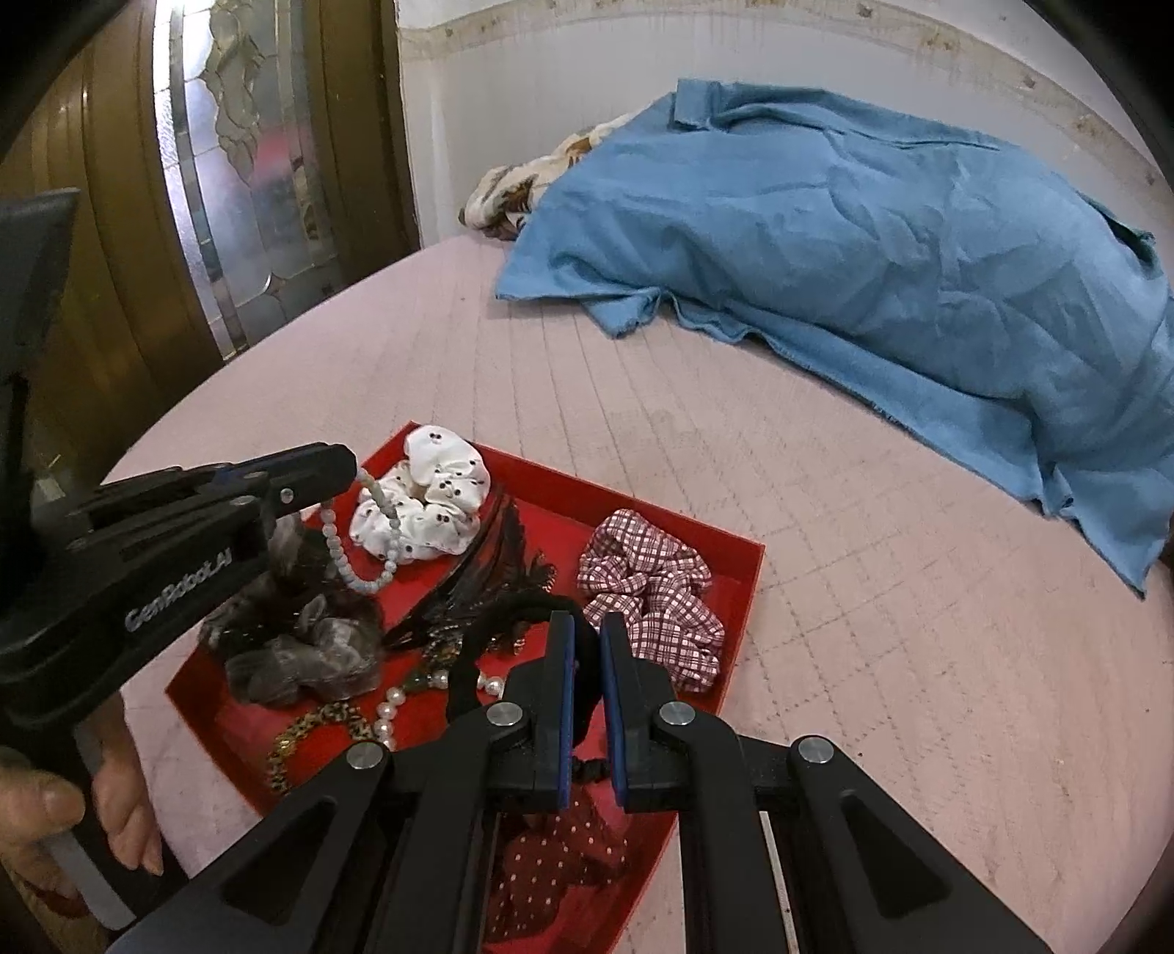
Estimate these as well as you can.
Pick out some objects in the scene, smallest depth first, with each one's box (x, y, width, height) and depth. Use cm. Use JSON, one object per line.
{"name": "red polka dot scrunchie", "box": [484, 786, 143, 157], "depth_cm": 12.3}
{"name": "pearl hair tie", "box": [320, 467, 80, 129], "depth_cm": 17.5}
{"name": "white scrunchie", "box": [349, 425, 142, 139], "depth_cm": 23.7}
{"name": "red box", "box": [168, 423, 597, 531], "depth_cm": 27.4}

